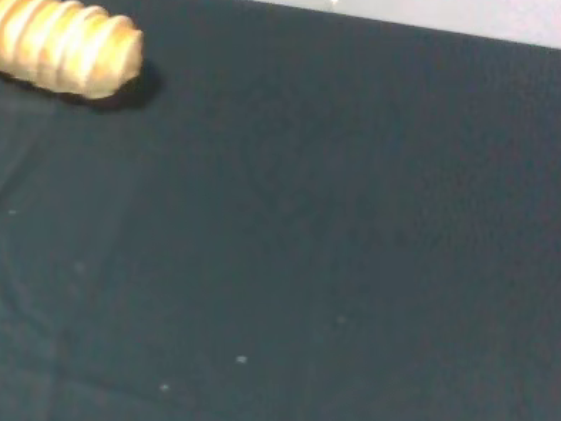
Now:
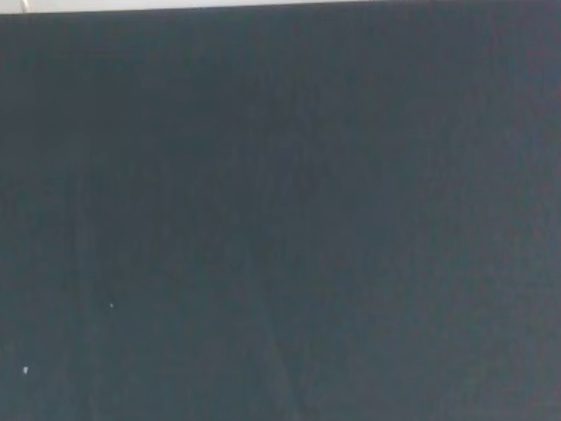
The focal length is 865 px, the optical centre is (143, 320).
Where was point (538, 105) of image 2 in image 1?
out of view
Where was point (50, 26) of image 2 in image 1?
[351, 29]
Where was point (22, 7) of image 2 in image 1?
[327, 6]
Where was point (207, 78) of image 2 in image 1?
[503, 114]
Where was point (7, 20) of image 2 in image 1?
[310, 16]
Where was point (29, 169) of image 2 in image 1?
[293, 166]
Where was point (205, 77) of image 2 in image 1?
[502, 112]
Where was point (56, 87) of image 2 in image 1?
[341, 91]
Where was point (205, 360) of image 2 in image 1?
[427, 402]
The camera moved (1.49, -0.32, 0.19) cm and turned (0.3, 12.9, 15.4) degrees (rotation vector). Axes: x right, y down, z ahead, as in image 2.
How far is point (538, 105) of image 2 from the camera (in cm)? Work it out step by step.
Match in image 1: out of view, so can't triangulate
Estimated depth ~ 56.9 cm
